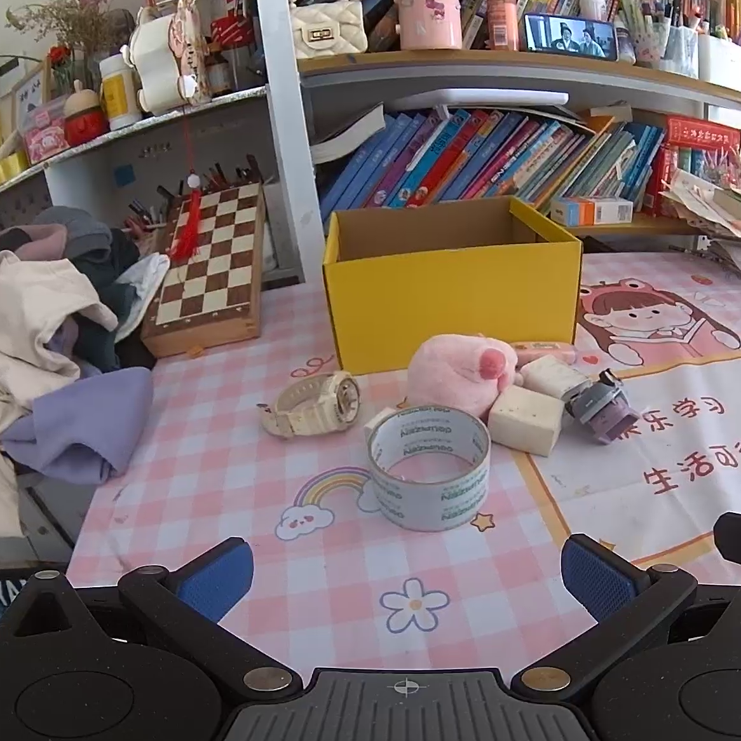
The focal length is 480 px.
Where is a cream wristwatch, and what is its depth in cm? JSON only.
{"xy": [324, 403], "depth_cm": 37.1}
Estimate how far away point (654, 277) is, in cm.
62.8
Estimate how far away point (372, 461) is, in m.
0.307
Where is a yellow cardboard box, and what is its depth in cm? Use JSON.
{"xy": [476, 266], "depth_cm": 40.5}
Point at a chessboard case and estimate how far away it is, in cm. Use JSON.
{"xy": [204, 303], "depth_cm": 52.4}
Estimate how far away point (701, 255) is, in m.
0.709
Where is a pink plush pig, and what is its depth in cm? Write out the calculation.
Pixel: (462, 372)
Edges: (457, 408), (471, 336)
Apparent span = sqrt((471 - 457)^2 + (408 - 336)^2) = 73 px
Physical span: about 5.4 cm
Distance from the camera = focal length * physical span / apparent span = 480 * 5.4 / 73 = 35.5 cm
